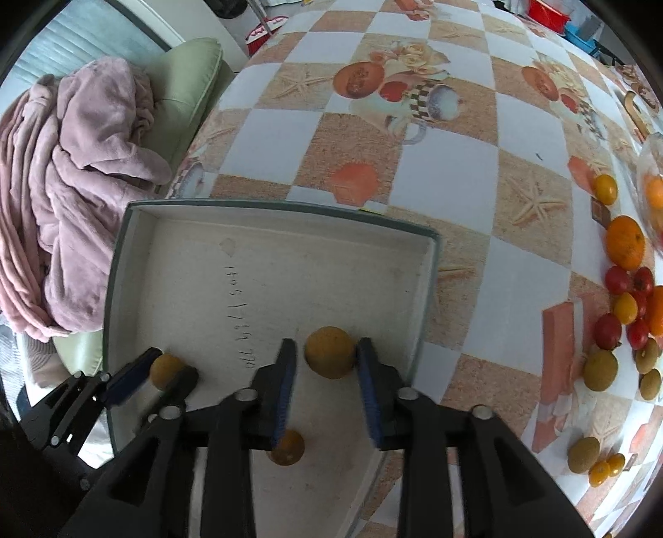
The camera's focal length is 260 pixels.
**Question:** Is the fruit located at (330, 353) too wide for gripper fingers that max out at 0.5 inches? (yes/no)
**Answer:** yes

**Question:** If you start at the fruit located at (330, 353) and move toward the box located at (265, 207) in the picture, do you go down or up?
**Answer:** up

